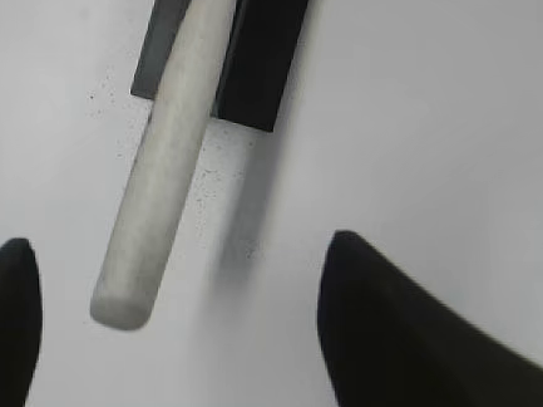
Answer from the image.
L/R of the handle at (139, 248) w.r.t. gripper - left
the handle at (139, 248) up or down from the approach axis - down
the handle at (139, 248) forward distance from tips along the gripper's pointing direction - 4.5 cm
